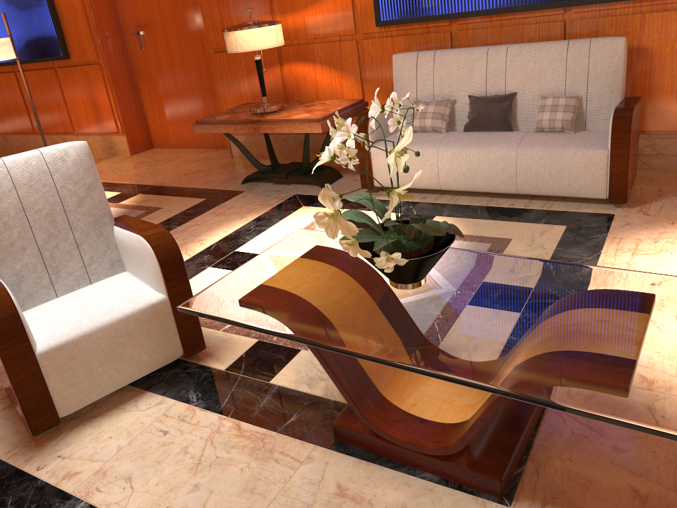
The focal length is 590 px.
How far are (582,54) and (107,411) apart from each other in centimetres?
336

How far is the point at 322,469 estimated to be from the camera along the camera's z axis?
74.4 inches

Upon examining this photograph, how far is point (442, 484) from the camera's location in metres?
1.77

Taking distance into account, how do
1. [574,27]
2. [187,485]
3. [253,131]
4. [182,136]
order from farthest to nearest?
[182,136], [253,131], [574,27], [187,485]

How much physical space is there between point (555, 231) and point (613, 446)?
169 centimetres

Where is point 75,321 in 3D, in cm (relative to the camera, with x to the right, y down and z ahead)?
(-102, 35, 226)

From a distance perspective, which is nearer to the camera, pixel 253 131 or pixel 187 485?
pixel 187 485

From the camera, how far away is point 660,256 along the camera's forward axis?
114 inches

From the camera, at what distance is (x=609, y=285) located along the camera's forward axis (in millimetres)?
1762

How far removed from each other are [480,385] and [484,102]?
9.73 feet

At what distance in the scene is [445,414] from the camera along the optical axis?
6.26 ft

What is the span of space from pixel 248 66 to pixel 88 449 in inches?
157

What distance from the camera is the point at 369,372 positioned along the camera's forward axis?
1.98 m

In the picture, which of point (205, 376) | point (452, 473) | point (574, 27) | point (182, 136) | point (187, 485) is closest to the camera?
point (452, 473)

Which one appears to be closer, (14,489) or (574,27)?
(14,489)

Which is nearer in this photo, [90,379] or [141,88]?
[90,379]

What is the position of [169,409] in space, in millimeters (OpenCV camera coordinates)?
(-658, 698, 2284)

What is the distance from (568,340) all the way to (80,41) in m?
6.36

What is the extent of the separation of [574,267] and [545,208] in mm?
1869

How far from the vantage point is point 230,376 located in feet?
7.99

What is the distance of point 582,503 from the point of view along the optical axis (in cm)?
164

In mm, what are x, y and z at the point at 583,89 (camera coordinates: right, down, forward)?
(1564, -899, 3740)

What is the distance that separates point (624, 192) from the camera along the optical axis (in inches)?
136
